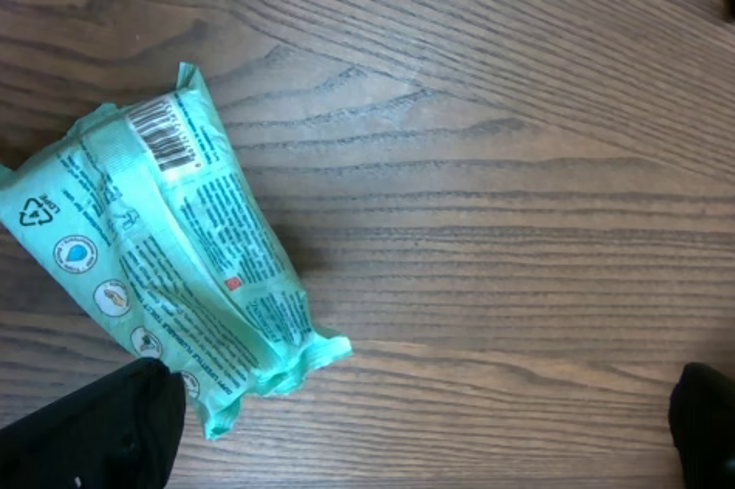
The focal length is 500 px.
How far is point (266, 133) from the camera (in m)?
0.206
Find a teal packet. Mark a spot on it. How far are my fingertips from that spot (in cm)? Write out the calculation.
Where the fingertips would meet: pixel (409, 389), depth ≈ 9.5 cm
Teal packet: pixel (126, 205), depth ≈ 16.4 cm
Forward = object depth - fingertip depth = 16.4 - 9.5 = 6.9 cm
Right of the fingertips ≈ -9.4 cm
Down from the fingertips ≈ -3.6 cm
Total distance = √(forward² + right² + down²) = √(6.9² + (-9.4)² + (-3.6)²) = 12.2 cm
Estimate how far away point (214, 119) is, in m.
0.180
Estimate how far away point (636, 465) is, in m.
0.320
